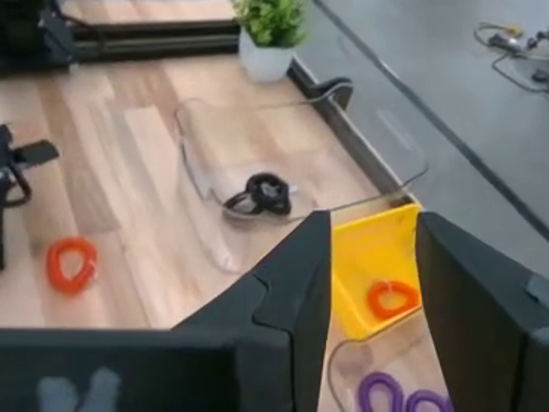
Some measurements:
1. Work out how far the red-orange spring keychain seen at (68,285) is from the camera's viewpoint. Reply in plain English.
Estimated at 0.437m.
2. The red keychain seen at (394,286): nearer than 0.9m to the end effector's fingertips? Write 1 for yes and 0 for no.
1
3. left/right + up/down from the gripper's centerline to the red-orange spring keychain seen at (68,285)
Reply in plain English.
The offset is 0.247m left and 0.217m down.
